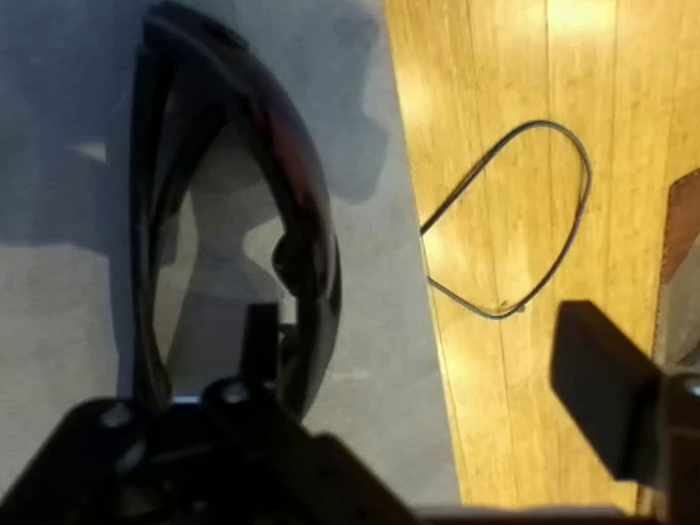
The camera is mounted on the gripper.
pixel x=492, y=117 distance from pixel x=307, y=306 (feet):
3.9
line length pixel x=530, y=417 to pixel x=452, y=340 (feet):
1.4
further back: pixel x=615, y=409 or pixel x=503, y=184:
pixel x=503, y=184
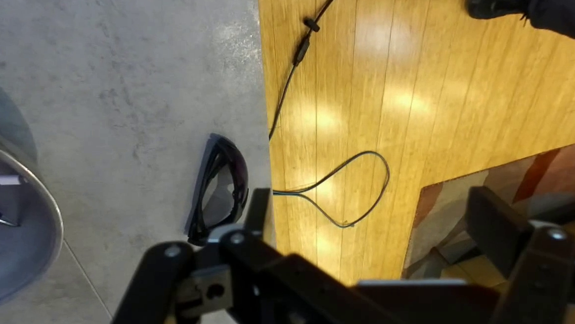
pixel x=11, y=104 distance from pixel x=487, y=67 (feet):
5.4
line length pixel x=88, y=32 to pixel x=543, y=211 (feet):
9.2
further back: pixel x=543, y=211 or pixel x=62, y=8:
pixel x=543, y=211
